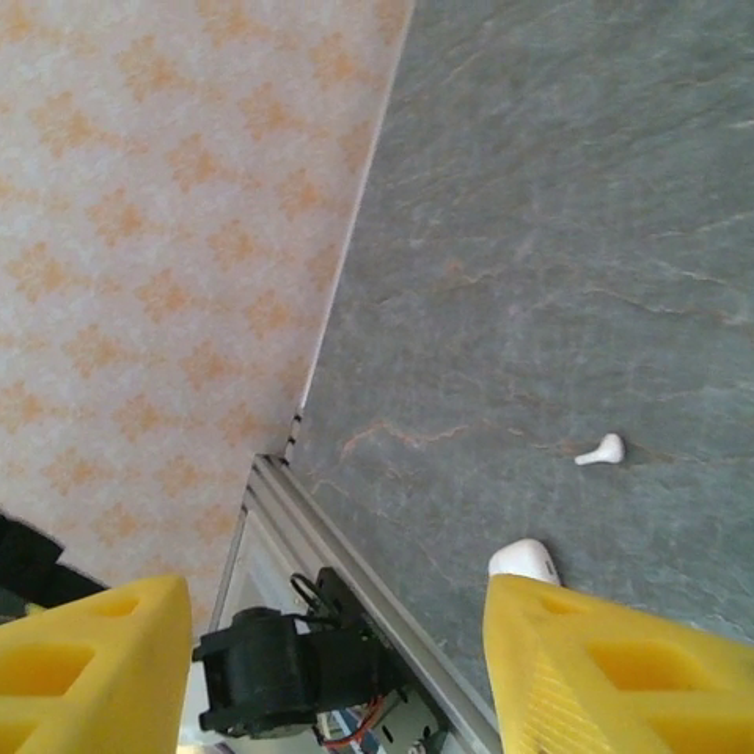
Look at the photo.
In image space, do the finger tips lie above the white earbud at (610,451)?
No.
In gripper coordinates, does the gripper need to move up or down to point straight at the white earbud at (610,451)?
You'd move down.
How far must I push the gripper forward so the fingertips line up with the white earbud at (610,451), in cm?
That'd be 22.7 cm.
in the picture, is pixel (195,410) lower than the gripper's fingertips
No.
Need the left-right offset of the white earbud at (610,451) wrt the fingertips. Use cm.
It comes to 15.7 cm right.
